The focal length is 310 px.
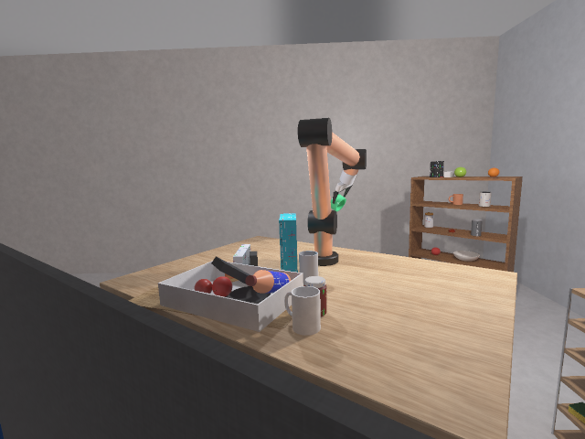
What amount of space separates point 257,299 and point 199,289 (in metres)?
0.191

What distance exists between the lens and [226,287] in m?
1.011

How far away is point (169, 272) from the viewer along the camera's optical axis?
132.1 cm

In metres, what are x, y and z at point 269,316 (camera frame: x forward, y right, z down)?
(0.858, -0.064, 0.266)

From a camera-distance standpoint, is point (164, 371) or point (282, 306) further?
point (282, 306)

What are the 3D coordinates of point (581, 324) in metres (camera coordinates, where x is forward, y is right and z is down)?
(1.274, 1.176, 0.425)

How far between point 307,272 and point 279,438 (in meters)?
0.887

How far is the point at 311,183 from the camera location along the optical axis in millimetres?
1266

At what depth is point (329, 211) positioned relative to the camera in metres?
1.314

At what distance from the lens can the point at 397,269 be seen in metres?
1.263

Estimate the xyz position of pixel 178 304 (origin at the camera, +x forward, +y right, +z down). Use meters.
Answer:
(0.954, -0.346, 0.257)

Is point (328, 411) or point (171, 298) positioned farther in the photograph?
point (171, 298)

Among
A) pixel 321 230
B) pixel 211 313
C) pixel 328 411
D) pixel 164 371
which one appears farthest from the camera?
pixel 321 230

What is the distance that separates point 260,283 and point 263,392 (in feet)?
2.190

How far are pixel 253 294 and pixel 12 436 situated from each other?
80.6cm

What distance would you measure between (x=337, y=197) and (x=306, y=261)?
73.4cm

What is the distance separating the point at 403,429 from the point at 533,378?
86.45 inches

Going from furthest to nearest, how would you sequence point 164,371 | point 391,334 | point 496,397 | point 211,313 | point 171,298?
point 171,298 > point 211,313 > point 391,334 > point 496,397 > point 164,371

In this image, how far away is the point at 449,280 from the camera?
113.1cm

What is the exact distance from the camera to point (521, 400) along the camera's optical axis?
1.617m

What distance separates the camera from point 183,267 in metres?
1.376

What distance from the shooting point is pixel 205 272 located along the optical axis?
3.813 ft

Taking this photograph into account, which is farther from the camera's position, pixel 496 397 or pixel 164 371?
pixel 496 397
